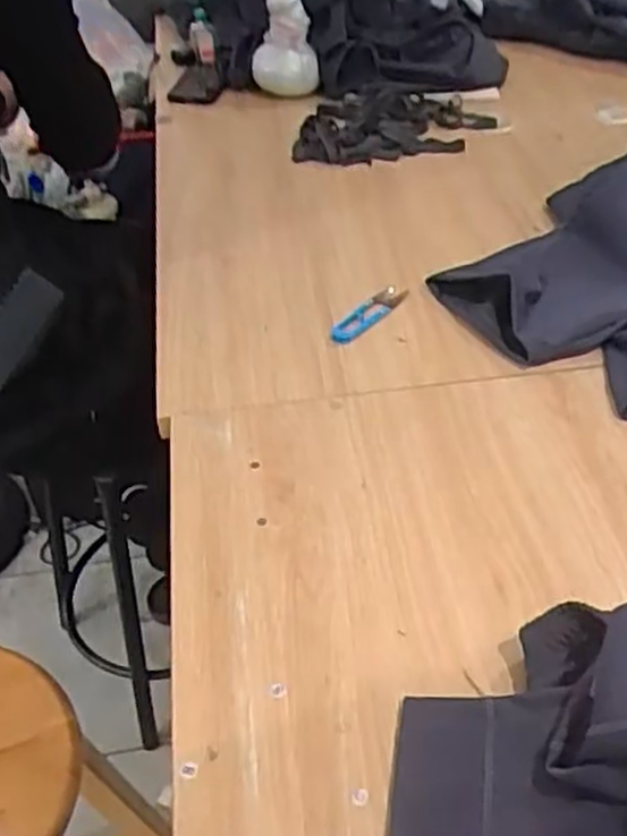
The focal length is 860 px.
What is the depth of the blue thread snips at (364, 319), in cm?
92.6
